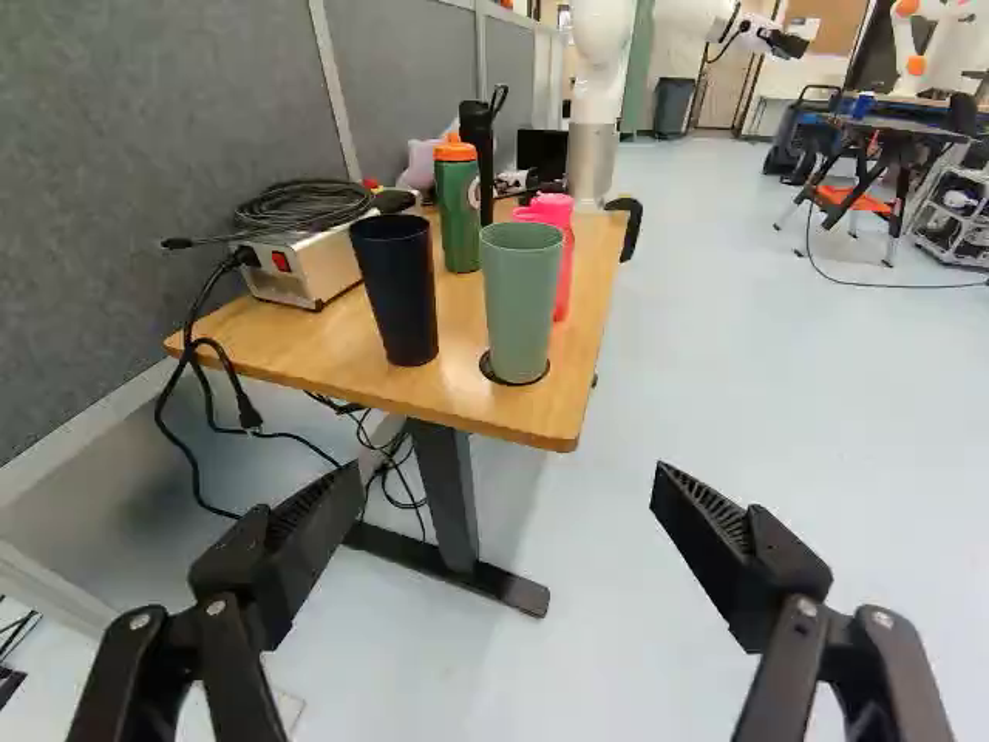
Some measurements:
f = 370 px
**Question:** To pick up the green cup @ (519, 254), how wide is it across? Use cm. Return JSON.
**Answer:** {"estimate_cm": 7.2}

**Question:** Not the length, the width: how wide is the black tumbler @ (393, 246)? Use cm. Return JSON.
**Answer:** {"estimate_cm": 7.2}

